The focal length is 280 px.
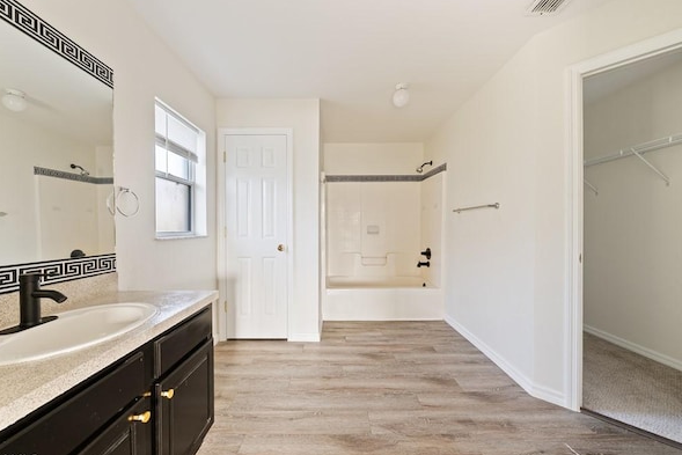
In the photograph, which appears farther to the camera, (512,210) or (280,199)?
(280,199)

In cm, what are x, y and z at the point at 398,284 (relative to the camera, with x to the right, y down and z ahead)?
(80, 79, 399)

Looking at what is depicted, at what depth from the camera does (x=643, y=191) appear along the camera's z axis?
2464 mm

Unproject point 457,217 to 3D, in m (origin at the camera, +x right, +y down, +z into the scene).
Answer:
(1.25, -0.11, 3.10)

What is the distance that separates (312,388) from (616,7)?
2891 millimetres

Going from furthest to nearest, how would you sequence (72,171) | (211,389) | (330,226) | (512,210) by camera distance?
(330,226), (512,210), (211,389), (72,171)

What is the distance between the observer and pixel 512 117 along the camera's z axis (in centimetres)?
214

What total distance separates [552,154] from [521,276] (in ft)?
2.71

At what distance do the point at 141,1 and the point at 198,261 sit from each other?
1.72 meters

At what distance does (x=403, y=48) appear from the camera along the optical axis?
6.39 ft

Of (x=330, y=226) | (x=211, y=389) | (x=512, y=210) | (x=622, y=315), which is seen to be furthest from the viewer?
(x=330, y=226)

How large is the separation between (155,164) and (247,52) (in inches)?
39.2

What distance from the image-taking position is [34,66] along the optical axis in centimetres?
100

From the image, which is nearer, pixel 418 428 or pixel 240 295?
pixel 418 428

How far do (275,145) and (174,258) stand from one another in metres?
1.38

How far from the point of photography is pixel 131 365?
848mm

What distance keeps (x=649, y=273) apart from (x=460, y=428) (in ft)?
7.10

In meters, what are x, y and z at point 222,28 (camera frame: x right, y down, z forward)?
(-0.73, -1.22, 1.70)

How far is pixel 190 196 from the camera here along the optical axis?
2.38 meters

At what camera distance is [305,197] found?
272cm

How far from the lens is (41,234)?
101 centimetres

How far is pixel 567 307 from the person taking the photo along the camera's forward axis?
177 cm

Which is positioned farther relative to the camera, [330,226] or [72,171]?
[330,226]
